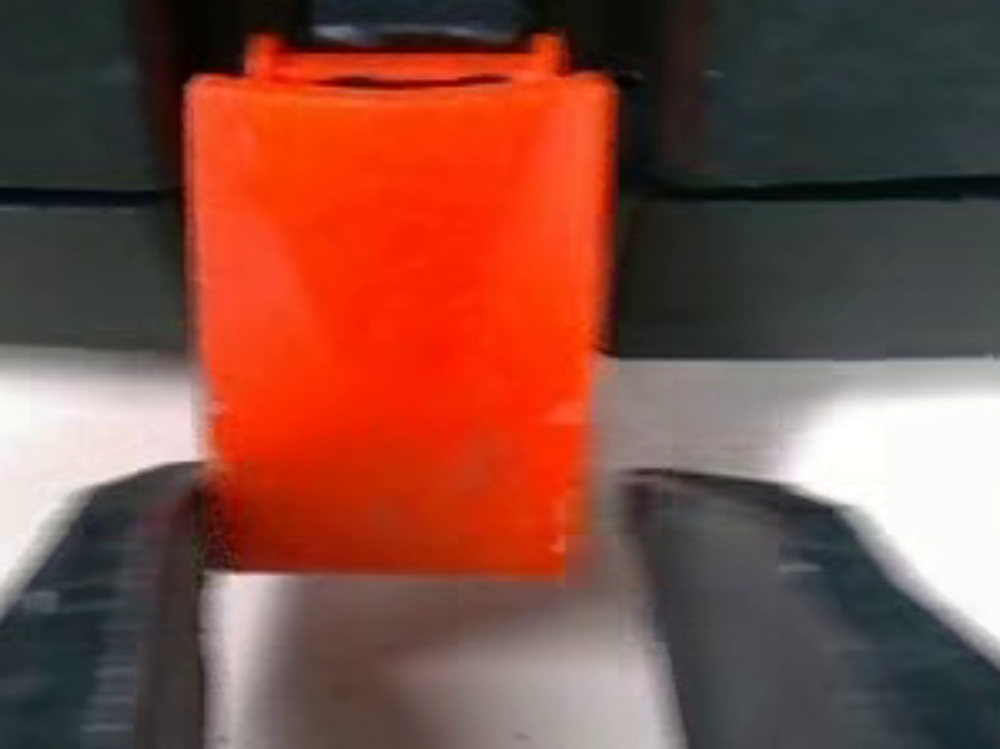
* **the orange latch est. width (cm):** 2.8
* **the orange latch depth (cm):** 8.8
